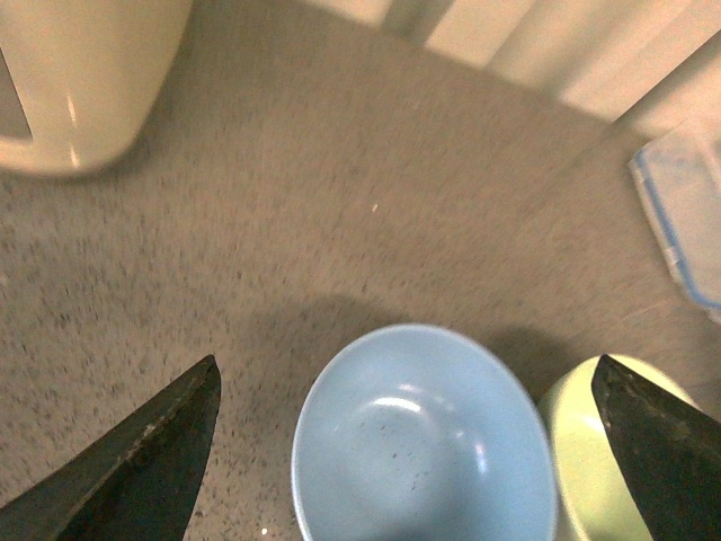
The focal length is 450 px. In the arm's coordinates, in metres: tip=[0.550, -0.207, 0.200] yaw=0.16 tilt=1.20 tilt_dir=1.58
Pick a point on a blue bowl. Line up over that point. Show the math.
Blue bowl: at (421, 445)
Where the gripper would land: (294, 468)
Offset right in the image ≈ 0.077 m
Offset up in the image ≈ 0.028 m
Image right, in the arm's axes = (cos(yaw), sin(yaw)) = (cos(0.16), sin(0.16)) = (0.987, 0.159)
Image up, in the arm's axes = (-sin(yaw), cos(yaw)) = (-0.159, 0.987)
Move = offset right × image right + offset up × image up = 0.077 × (0.987, 0.159) + 0.028 × (-0.159, 0.987) = (0.072, 0.040) m
New position = tip + move = (0.550, -0.207) + (0.072, 0.040) = (0.622, -0.167) m
Distance to move = √(0.072² + 0.040²) = 0.082 m
Lined up to begin with (within 0.02 m)? 0.082 ≥ 0.02, so no
